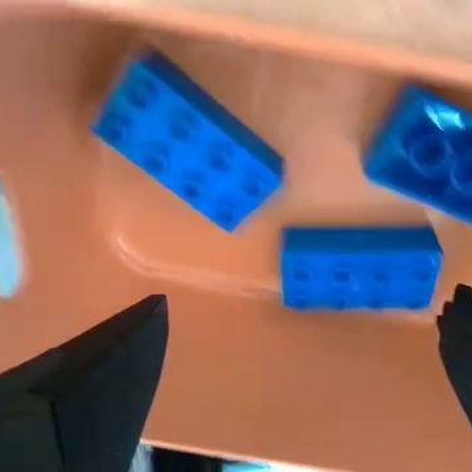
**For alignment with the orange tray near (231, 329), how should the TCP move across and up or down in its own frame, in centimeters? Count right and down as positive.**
-2.3, 4.9

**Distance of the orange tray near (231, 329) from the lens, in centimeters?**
19.0

